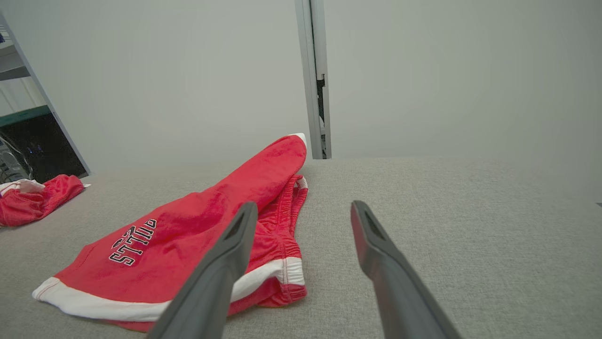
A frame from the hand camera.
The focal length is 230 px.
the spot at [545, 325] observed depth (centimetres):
15.8
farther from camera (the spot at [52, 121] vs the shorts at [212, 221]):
spot at [52, 121]
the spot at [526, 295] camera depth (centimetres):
18.0
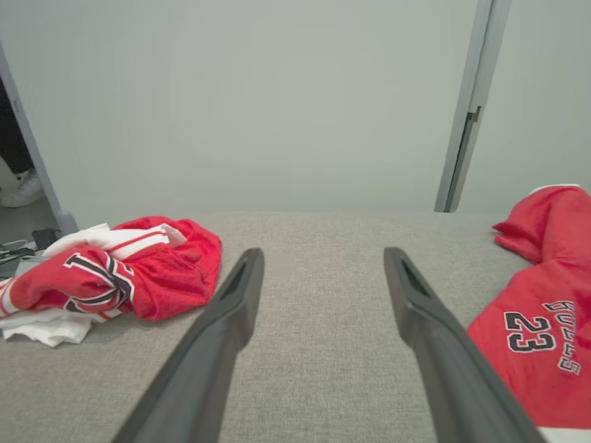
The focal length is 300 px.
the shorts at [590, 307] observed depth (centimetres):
22.7
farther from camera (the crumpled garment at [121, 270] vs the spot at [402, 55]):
spot at [402, 55]
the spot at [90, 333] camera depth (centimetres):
27.1
